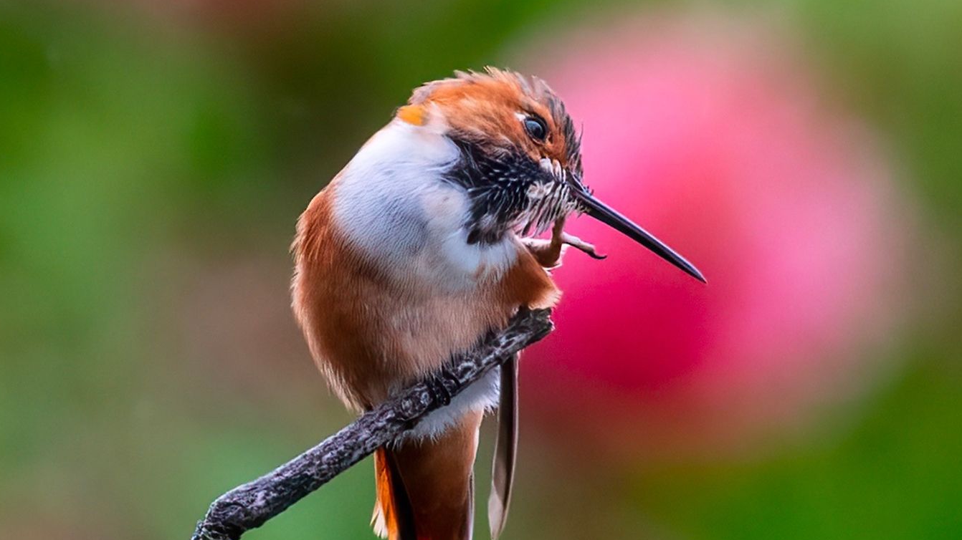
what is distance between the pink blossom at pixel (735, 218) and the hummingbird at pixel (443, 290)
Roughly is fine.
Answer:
approx 17 cm
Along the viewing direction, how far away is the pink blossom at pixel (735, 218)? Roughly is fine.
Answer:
Maybe 42 cm.
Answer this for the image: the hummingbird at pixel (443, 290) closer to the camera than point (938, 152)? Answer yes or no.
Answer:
yes
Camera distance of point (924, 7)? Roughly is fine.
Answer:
Roughly 49 cm from the viewpoint.
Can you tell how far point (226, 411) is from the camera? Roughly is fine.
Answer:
Depth: 48 cm.
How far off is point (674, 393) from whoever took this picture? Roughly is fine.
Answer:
Close to 40 cm.
